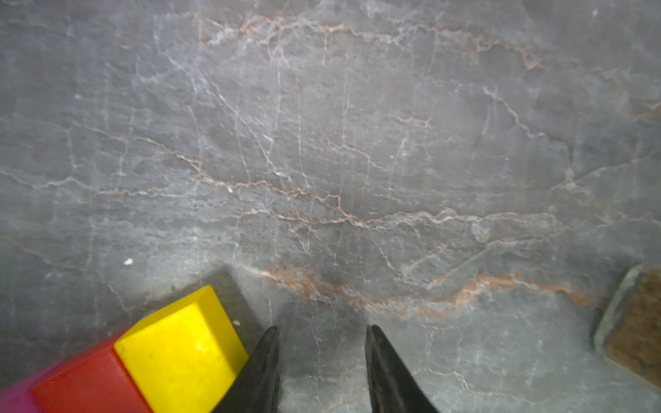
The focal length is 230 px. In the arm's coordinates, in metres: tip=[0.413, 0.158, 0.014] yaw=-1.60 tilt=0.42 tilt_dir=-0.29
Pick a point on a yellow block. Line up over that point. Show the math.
Yellow block: pixel (182, 351)
Spot straight below the gripper: (323, 330)
Offset right in the image ≈ -0.051 m
Offset up in the image ≈ 0.005 m (measured in the arm's xy plane; from this camera angle, the point appears below the landing spot)
Image right, in the arm's axes = (cos(yaw), sin(yaw)) = (cos(-1.60), sin(-1.60)) = (-0.029, -1.000)
Image up, in the arm's axes = (-sin(yaw), cos(yaw)) = (1.000, -0.029)
Move = offset right × image right + offset up × image up = -0.051 × (-0.029, -1.000) + 0.005 × (1.000, -0.029) = (0.006, 0.051) m
New position = tip + move = (0.413, 0.158) + (0.006, 0.051) = (0.419, 0.209) m
Distance to move = √(0.006² + 0.051²) = 0.051 m
Already lined up (within 0.02 m)? 0.051 ≥ 0.02, so no
